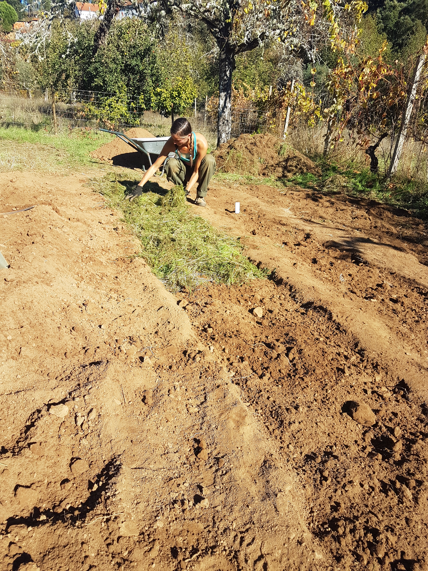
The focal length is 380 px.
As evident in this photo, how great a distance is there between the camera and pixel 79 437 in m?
2.13

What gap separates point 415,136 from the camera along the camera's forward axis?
7117 millimetres

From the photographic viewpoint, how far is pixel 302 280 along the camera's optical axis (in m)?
3.89

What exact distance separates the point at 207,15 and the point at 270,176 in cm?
424

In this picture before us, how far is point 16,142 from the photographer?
937cm

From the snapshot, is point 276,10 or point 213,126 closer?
point 276,10

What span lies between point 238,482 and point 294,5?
32.3 ft

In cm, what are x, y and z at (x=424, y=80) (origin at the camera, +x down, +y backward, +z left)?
(-374, -694, -383)

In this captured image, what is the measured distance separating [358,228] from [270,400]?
12.5 feet

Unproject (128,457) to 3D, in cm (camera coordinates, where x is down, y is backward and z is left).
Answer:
(94, -208, 47)

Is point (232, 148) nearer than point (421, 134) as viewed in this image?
No

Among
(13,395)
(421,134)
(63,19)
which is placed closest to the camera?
(13,395)

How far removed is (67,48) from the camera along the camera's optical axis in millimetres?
12508

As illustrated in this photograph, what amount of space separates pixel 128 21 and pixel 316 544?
15466 millimetres

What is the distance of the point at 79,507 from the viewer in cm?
180

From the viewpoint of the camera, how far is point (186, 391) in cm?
255

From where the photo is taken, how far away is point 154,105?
41.7 feet

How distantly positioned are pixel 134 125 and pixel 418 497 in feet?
42.8

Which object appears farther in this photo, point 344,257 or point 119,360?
point 344,257

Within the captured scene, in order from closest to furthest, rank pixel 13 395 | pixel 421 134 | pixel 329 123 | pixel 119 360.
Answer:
pixel 13 395 → pixel 119 360 → pixel 421 134 → pixel 329 123

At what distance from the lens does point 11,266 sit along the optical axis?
10.5ft

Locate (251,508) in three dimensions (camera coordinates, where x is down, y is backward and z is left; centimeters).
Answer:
(112, -192, -19)

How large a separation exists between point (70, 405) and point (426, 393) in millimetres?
2372
